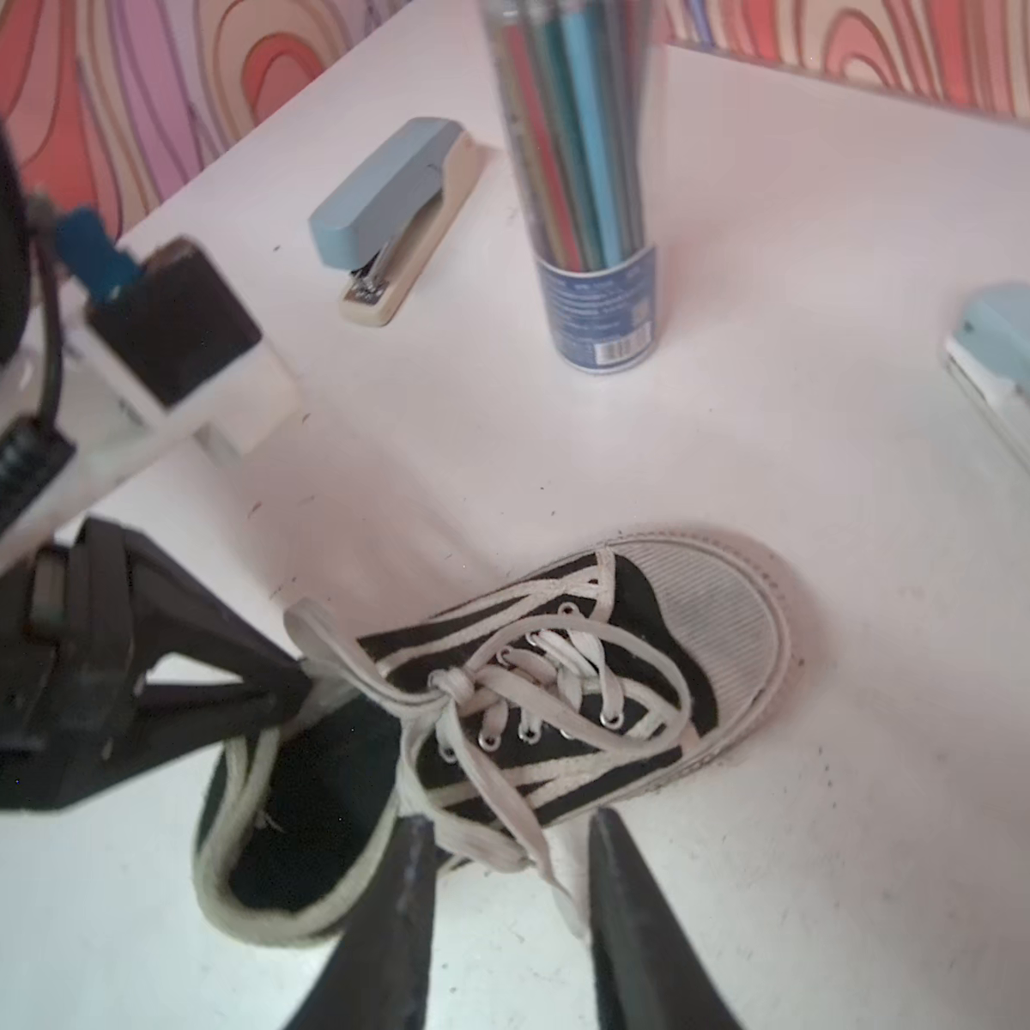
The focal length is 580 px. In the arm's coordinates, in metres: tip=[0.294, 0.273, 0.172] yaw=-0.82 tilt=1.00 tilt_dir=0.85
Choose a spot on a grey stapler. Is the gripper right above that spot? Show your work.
Grey stapler: pixel (381, 223)
Going straight down, the gripper lands at: (586, 863)
Gap right in the image: about -0.109 m
Gap up in the image: about 0.327 m
Image right, in the arm's axes = (cos(yaw), sin(yaw)) = (cos(-0.82), sin(-0.82)) = (0.682, -0.731)
Image up, in the arm's axes = (-sin(yaw), cos(yaw)) = (0.731, 0.682)
Move = gap right * image right + gap up * image up = -0.109 * (0.682, -0.731) + 0.327 * (0.731, 0.682) = (0.165, 0.303) m
New position = tip + move = (0.294, 0.273) + (0.165, 0.303) = (0.459, 0.576) m
Length of the move = sqrt(0.165^2 + 0.303^2) = 0.345 m
Lined up (within 0.02 m)? 0.345 >= 0.02, so no
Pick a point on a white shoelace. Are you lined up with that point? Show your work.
White shoelace: pixel (541, 681)
Going straight down, the gripper lands at: (586, 863)
Gap right in the image: about -0.013 m
Gap up in the image: about 0.060 m
Image right, in the arm's axes = (cos(yaw), sin(yaw)) = (cos(-0.82), sin(-0.82)) = (0.682, -0.731)
Image up, in the arm's axes = (-sin(yaw), cos(yaw)) = (0.731, 0.682)
Move = gap right * image right + gap up * image up = -0.013 * (0.682, -0.731) + 0.060 * (0.731, 0.682) = (0.035, 0.050) m
New position = tip + move = (0.294, 0.273) + (0.035, 0.050) = (0.329, 0.323) m
Length of the move = sqrt(0.035^2 + 0.050^2) = 0.061 m
Lined up (within 0.02 m)? 0.061 >= 0.02, so no
